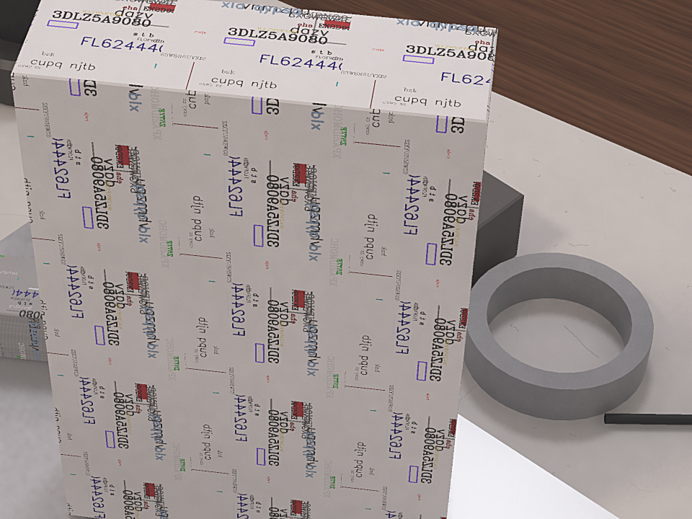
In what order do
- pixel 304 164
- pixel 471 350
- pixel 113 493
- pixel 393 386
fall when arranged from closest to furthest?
pixel 304 164
pixel 393 386
pixel 113 493
pixel 471 350

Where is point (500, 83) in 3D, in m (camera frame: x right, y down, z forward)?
(0.177, -0.202, 2.116)

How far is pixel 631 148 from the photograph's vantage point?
2.040m

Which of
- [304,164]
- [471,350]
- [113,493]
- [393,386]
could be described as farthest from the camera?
[471,350]

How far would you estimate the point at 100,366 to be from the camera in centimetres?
81.3

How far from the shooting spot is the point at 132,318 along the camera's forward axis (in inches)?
31.04

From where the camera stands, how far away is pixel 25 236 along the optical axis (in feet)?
3.380

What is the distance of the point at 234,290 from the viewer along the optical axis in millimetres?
768

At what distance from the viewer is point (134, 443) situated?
848 mm

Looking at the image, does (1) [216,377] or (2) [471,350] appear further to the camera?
(2) [471,350]

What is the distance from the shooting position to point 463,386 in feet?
3.149

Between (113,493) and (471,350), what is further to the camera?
(471,350)

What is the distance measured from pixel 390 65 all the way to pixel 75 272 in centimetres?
16.5

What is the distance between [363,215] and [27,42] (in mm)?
147

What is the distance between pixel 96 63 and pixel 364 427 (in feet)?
0.702

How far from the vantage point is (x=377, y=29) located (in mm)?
726

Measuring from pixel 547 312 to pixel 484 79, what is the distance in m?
0.315

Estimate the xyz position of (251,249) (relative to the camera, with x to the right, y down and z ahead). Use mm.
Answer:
(-39, -4, 750)

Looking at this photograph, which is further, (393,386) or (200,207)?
(393,386)

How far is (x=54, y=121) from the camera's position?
71.5 centimetres

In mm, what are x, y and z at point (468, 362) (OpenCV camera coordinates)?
(64, 54, 964)

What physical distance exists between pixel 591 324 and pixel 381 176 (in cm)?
31.1

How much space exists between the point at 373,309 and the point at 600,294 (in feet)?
0.843
